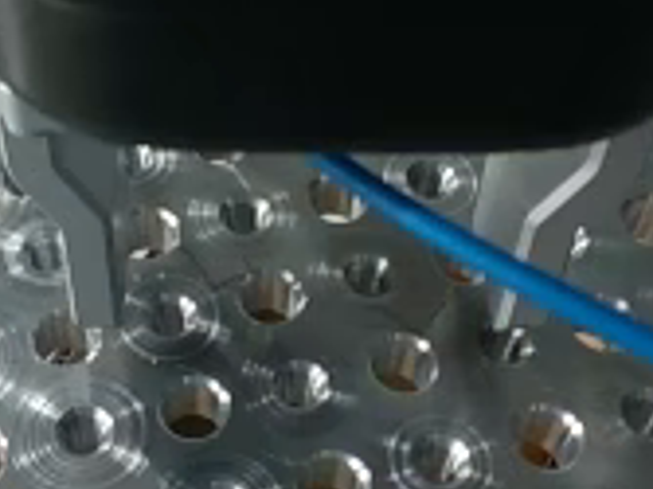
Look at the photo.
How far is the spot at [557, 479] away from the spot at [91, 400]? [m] 0.059 m
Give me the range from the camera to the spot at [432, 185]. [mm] 177 mm
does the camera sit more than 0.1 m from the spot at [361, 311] yep
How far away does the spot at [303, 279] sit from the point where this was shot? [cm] 16.5 cm
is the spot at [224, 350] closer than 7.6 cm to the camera nope
